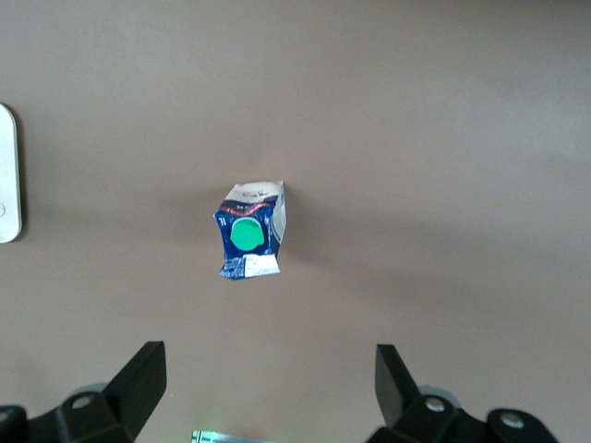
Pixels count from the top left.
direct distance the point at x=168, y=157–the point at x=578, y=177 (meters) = 0.630
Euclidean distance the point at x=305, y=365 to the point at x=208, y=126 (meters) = 0.436
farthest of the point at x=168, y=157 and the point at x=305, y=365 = point at x=305, y=365
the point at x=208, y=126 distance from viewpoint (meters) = 0.526
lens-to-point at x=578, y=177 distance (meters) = 0.547
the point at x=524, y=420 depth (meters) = 0.094
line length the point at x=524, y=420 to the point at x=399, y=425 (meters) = 0.033
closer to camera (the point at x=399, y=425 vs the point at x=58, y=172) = point at x=399, y=425
